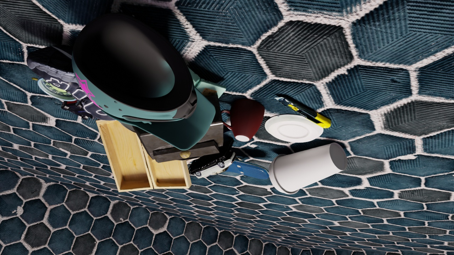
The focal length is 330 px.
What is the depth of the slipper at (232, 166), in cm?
114.4
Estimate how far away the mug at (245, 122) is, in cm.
82.0
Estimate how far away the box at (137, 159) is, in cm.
99.4
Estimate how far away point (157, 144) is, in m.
0.740
